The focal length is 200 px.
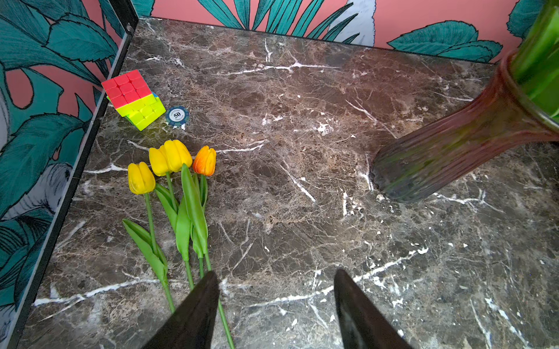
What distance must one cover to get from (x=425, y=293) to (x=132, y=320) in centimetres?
41.7

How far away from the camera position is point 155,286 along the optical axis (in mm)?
262

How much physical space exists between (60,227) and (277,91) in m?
0.406

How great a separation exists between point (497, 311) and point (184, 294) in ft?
1.570

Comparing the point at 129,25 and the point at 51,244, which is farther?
the point at 129,25

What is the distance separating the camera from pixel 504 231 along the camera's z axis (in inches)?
14.32

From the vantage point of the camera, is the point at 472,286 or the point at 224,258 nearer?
the point at 224,258

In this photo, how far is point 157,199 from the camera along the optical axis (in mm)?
302

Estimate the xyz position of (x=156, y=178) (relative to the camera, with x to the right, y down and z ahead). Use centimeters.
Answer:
(-18.7, 1.3, 31.2)

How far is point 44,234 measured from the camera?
0.295 m

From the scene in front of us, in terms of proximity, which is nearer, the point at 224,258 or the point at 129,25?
the point at 224,258

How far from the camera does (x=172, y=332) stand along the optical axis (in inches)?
2.42

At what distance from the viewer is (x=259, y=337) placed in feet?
0.841

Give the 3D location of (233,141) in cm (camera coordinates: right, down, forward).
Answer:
(-7.5, -4.8, 35.6)

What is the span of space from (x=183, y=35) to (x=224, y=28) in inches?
3.68

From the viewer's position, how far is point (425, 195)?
31.1 cm

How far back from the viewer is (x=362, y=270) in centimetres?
30.5

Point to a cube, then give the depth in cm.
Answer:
[133,97], 29.7 cm
